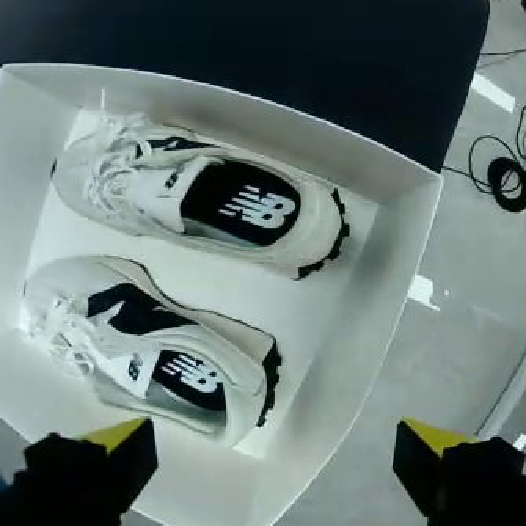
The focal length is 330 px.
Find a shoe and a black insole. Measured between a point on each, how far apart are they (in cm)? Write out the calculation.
Shoe: at (154, 355), depth ~ 24.9 cm
Black insole: at (237, 198), depth ~ 26.2 cm
Difference across the image ~ 14.3 cm
Depth difference = 26.2 - 24.9 = 1.3 cm
Straight-line distance = sqrt(difference across the image**2 + depth difference**2) = sqrt(14.3**2 + 1.3**2) = 14.4 cm
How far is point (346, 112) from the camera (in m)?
0.274
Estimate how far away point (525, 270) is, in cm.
97.2
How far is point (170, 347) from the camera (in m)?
0.243
